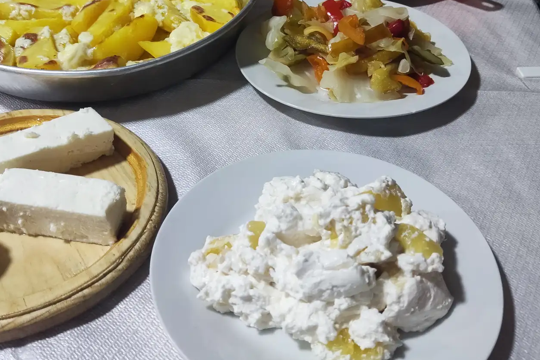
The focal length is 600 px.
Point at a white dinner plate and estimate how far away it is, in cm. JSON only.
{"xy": [356, 109], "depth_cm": 42.5}
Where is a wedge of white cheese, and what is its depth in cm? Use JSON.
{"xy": [52, 205], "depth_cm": 34.2}
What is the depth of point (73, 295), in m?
0.322
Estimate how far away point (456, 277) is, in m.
0.318
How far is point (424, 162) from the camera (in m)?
0.413
